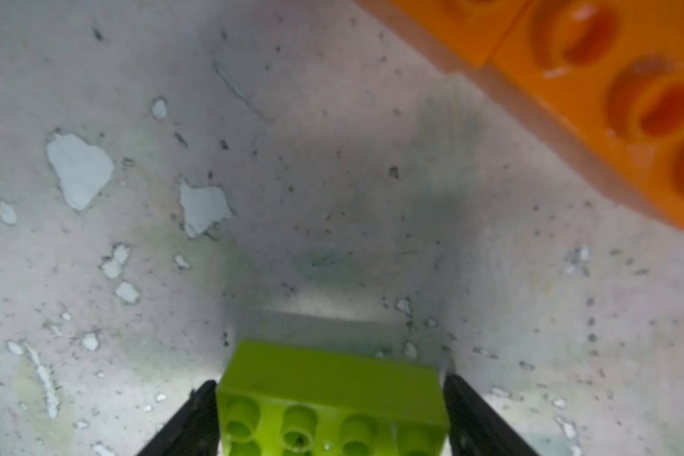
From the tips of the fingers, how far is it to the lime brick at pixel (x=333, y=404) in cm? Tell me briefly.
The separation between the fingertips and the lime brick at pixel (x=333, y=404) measures 1.7 centimetres.
